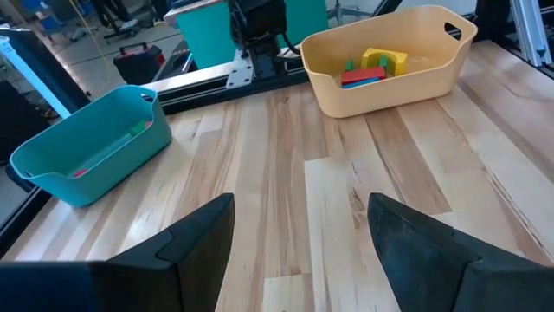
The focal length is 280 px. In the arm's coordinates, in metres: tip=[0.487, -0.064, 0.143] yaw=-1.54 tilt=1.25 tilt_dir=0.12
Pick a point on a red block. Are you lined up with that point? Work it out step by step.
Red block: at (352, 76)
Going straight down, the gripper lands: below the picture
Gap right in the picture ≈ 0.072 m
Gap up in the picture ≈ 0.322 m
Picture right, in the arm's axes = (cos(yaw), sin(yaw)) = (cos(-1.54), sin(-1.54)) = (0.031, -1.000)
Picture up, in the arm's axes = (-sin(yaw), cos(yaw)) = (1.000, 0.031)
Move = gap right × picture right + gap up × picture up = 0.072 × (0.031, -1.000) + 0.322 × (1.000, 0.031) = (0.324, -0.062) m
Target = tip + move = (0.487, -0.064) + (0.324, -0.062) = (0.811, -0.126) m
Distance to move = √(0.324² + (-0.062)²) = 0.330 m
Lined up (within 0.02 m)? 0.330 ≥ 0.02, so no
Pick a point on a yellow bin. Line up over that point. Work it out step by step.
Yellow bin: at (407, 31)
Going straight down, the gripper lands: below the picture
Gap right in the picture ≈ 0.170 m
Gap up in the picture ≈ 0.381 m
Picture right, in the arm's axes = (cos(yaw), sin(yaw)) = (cos(-1.54), sin(-1.54)) = (0.031, -1.000)
Picture up, in the arm's axes = (-sin(yaw), cos(yaw)) = (1.000, 0.031)
Move = gap right × picture right + gap up × picture up = 0.170 × (0.031, -1.000) + 0.381 × (1.000, 0.031) = (0.386, -0.158) m
Target = tip + move = (0.487, -0.064) + (0.386, -0.158) = (0.873, -0.222) m
Distance to move = √(0.386² + (-0.158)²) = 0.417 m
Lined up already (within 0.02 m)? 0.417 ≥ 0.02, so no
